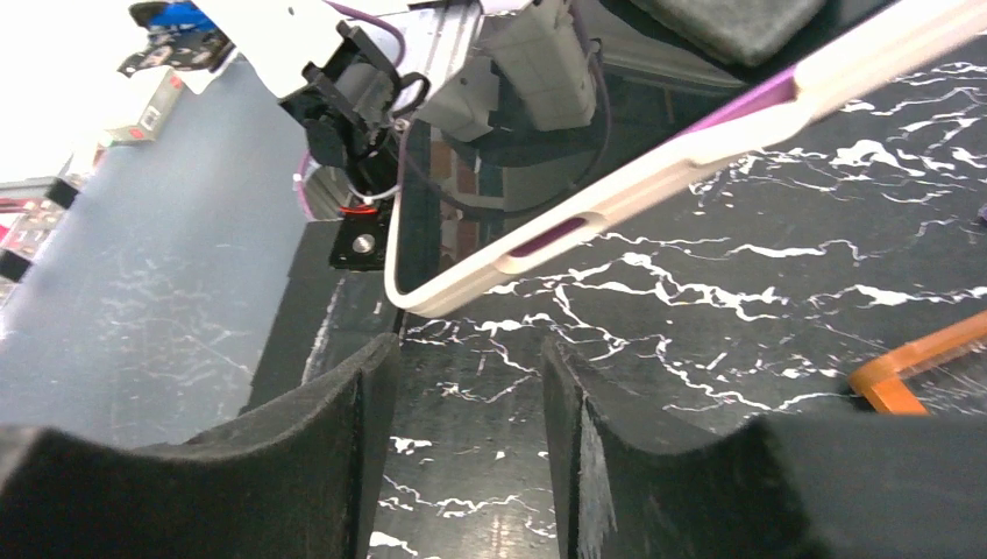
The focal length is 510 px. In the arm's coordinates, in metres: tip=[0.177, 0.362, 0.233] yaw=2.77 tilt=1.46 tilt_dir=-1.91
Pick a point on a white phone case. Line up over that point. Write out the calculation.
White phone case: pixel (920, 28)
Where the gripper would land: (467, 344)
Gap right in the image: about 0.085 m
Gap up in the image: about -0.006 m (measured parallel to the ground, though from here the point appears above the landing spot)
Image right, in the arm's axes = (cos(yaw), sin(yaw)) = (cos(2.77), sin(2.77)) = (-0.932, 0.363)
Image up, in the arm's axes = (-sin(yaw), cos(yaw)) = (-0.363, -0.932)
Move = gap right * image right + gap up * image up = 0.085 * (-0.932, 0.363) + (-0.006) * (-0.363, -0.932) = (-0.077, 0.036) m
Target = tip + move = (0.177, 0.362) + (-0.077, 0.036) = (0.100, 0.398) m
Distance to move = sqrt((-0.077)^2 + 0.036^2) = 0.085 m
Already lined up (within 0.02 m)? 0.085 >= 0.02, so no
